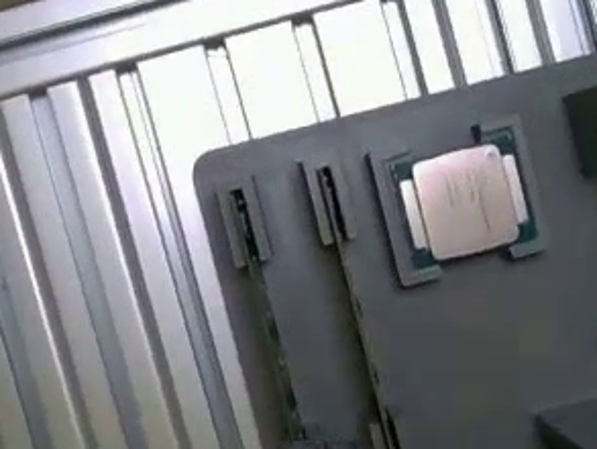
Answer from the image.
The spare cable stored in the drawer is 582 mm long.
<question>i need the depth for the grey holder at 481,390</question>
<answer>34.6 centimeters or so.</answer>
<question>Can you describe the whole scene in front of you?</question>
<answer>A dark grey plate with raised holders lies on a silvery metal surface with long parallel grooves. One holder has a square, metal-topped computer chip in it, and two narrow slots hold thin, stick-like boards. Parts of other dark pieces show at the right side of the view.</answer>
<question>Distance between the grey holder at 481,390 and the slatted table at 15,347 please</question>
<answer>The distance is about 20.3 centimeters.</answer>
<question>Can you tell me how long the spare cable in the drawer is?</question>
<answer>The spare cable in the drawer is 582 mm long.</answer>
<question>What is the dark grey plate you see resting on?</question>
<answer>A grooved metal surface</answer>
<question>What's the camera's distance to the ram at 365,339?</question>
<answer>33.7 centimeters.</answer>
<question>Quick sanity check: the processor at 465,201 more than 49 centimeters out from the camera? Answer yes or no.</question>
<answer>no</answer>
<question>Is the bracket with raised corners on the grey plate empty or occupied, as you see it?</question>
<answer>Occupied</answer>
